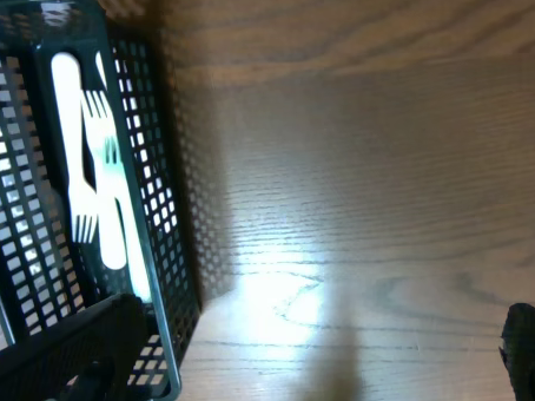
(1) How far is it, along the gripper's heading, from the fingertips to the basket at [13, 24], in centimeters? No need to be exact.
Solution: approx. 20 cm
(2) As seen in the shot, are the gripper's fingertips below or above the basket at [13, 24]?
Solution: below
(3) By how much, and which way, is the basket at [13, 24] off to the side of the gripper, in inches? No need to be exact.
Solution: left: 8 in
